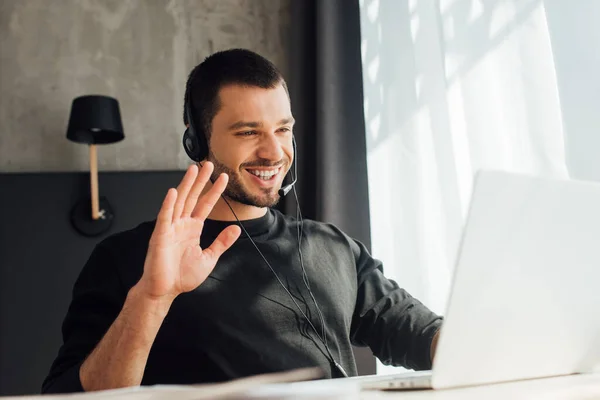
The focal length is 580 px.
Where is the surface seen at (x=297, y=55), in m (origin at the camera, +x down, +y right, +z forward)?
(-0.56, -0.01, 2.24)

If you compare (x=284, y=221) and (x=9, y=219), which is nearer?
(x=284, y=221)

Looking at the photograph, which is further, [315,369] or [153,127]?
[153,127]

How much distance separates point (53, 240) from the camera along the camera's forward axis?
2.16 m

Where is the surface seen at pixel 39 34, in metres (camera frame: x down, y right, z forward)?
(-0.68, -1.07, 2.37)

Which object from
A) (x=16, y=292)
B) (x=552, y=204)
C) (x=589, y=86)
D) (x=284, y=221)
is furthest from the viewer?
(x=16, y=292)

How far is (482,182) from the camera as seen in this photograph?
0.50 meters

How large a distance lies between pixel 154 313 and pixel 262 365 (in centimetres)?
33

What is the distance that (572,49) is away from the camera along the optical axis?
112 cm

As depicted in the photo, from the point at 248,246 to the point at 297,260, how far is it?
0.11 meters

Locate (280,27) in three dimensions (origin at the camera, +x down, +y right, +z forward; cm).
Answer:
(-74, -8, 246)

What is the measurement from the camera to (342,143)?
78.9 inches

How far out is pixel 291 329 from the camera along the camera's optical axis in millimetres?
1164

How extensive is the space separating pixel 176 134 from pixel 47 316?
850 millimetres

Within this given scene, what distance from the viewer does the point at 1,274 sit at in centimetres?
212

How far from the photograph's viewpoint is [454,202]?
4.87ft

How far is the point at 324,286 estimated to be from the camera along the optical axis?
1.25m

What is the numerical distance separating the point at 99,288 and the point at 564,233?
84 centimetres

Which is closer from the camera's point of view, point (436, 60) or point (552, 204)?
point (552, 204)

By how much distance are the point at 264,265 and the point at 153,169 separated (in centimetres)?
123

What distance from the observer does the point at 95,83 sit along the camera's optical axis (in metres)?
2.36

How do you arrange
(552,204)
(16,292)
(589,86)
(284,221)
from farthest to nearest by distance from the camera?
(16,292) > (284,221) > (589,86) > (552,204)

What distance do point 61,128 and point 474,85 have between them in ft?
5.54
